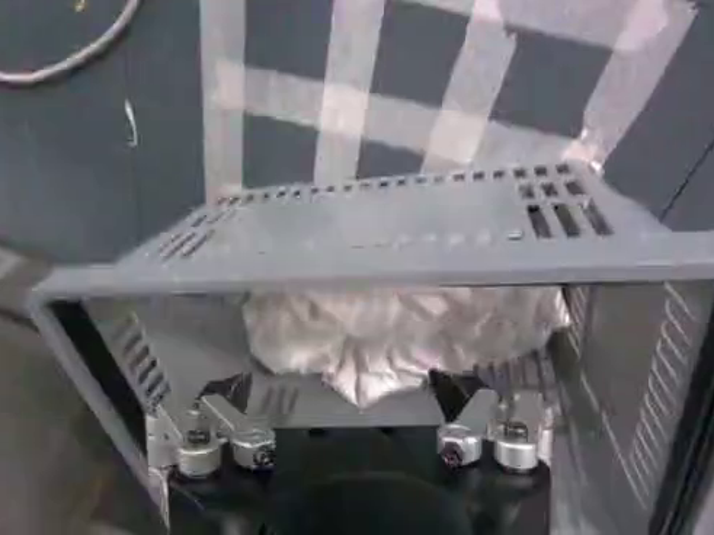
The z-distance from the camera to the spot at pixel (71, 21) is 345mm.
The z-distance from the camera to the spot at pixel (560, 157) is 350mm.
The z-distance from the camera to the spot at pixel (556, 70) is 323mm.
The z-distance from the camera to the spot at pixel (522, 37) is 315mm.
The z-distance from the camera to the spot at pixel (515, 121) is 342mm.
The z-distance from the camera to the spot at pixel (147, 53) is 351mm.
